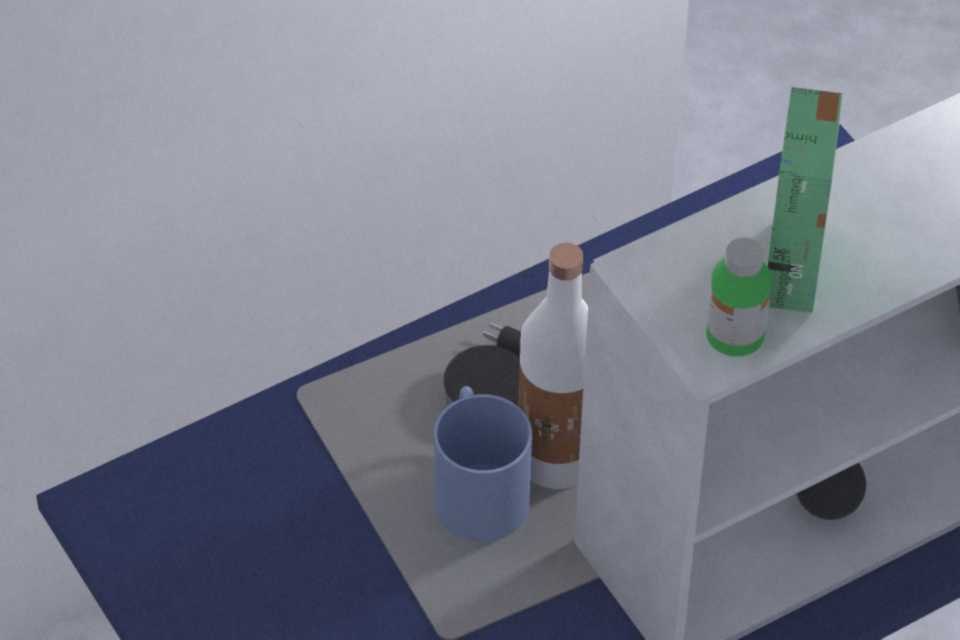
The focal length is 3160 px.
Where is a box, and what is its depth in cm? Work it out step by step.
Pixel: (803, 197)
Opposite edges: (787, 309), (817, 90)
Size in pixels = √((817 − 787)² + (309 − 90)²) = 221 px
Physical size ≈ 19.1 cm
Distance from the camera = focal length × physical size / size in pixels = 3160 × 19.1 / 221 = 273.1 cm
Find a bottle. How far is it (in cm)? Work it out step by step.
Pixel: (555, 371)
Opposite edges: (520, 363), (584, 367)
Size in pixels = √((584 − 520)² + (367 − 363)²) = 64 px
Physical size ≈ 6.2 cm
Distance from the camera = focal length × physical size / size in pixels = 3160 × 6.2 / 64 = 306.1 cm
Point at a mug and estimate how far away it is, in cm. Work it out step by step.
Pixel: (482, 467)
Opposite edges: (483, 394), (483, 541)
Size in pixels = 541 − 394 = 147 px
Physical size ≈ 13.9 cm
Distance from the camera = focal length × physical size / size in pixels = 3160 × 13.9 / 147 = 298.8 cm
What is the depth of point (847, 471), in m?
2.934
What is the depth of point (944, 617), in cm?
374.3
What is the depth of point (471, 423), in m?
2.969
